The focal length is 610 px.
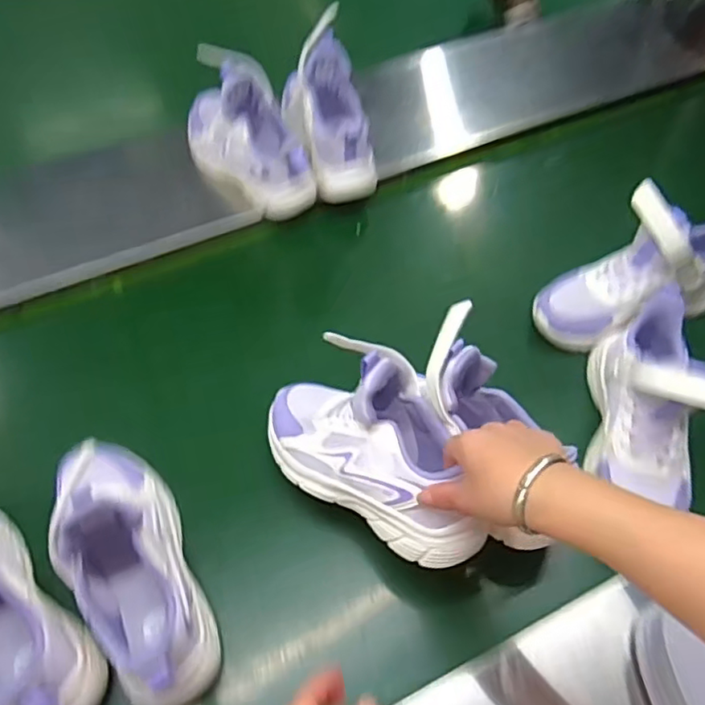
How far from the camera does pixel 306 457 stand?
53.5 centimetres

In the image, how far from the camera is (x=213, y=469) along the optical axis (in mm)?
608

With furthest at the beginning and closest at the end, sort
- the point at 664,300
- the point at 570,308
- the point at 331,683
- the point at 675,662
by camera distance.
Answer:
the point at 570,308 → the point at 664,300 → the point at 675,662 → the point at 331,683

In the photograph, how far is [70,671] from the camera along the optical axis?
0.442 m

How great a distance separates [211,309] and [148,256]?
0.119 metres

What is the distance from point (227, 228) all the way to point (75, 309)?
0.210 m

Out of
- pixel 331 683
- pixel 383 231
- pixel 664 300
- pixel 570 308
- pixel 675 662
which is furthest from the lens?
pixel 383 231

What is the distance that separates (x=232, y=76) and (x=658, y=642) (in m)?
0.711

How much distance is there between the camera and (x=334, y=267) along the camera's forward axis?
2.577ft

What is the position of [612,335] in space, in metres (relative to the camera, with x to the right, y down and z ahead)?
(0.278, -0.018, 0.658)

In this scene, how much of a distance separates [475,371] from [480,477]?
0.482 feet

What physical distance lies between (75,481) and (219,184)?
0.493 meters

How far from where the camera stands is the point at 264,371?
2.233 feet

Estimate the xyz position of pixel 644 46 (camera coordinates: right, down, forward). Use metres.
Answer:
(0.506, -0.531, 1.086)

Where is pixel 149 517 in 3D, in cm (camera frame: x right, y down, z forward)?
(-17.3, 14.1, 51.0)

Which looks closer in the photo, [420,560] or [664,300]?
[420,560]

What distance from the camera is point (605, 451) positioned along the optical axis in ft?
1.850

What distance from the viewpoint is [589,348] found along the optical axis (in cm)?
68.0

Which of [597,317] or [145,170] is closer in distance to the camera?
[597,317]

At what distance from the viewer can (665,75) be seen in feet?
3.569

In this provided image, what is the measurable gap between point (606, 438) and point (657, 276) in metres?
0.200

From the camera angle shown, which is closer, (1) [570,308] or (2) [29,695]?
(2) [29,695]

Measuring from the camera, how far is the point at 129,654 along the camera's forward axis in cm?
46.6
